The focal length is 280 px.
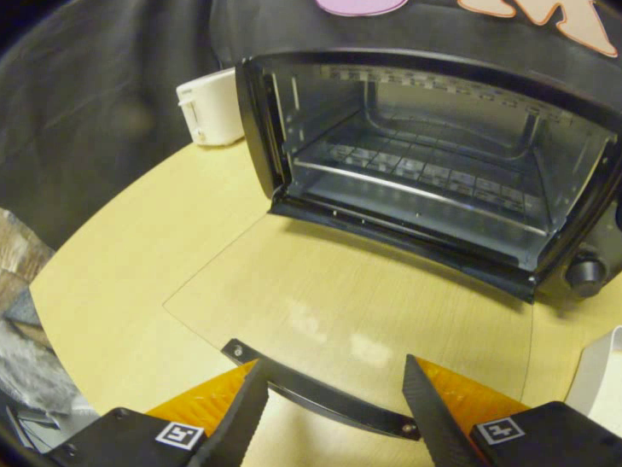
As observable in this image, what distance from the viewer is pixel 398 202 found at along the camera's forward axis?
0.271 metres

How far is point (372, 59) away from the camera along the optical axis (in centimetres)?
14.1

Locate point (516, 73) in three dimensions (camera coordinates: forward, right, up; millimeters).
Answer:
(95, 106, 105)

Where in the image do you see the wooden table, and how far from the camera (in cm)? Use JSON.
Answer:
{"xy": [129, 271], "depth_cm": 31.0}

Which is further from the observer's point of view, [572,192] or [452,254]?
[452,254]

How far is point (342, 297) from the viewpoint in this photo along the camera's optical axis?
0.781ft

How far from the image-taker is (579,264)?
0.432ft

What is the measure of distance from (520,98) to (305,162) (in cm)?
21.2

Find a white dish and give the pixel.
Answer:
(598, 360)

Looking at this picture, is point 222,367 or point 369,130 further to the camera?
point 369,130

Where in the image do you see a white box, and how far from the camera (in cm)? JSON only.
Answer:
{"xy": [210, 108], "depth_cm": 41.4}

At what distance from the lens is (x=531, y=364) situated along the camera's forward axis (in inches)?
6.13

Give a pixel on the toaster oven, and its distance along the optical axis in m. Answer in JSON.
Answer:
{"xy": [444, 160], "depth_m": 0.315}

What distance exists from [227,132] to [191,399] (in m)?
0.470

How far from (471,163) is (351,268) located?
22.1 centimetres

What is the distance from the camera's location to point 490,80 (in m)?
0.111

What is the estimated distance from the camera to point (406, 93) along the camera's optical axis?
0.340m

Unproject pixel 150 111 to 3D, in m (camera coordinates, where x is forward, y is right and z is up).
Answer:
(0.632, -0.467, 0.407)

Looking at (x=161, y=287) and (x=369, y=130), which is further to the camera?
(x=369, y=130)

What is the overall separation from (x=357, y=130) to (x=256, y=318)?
1.016 ft

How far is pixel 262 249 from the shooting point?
0.289 meters
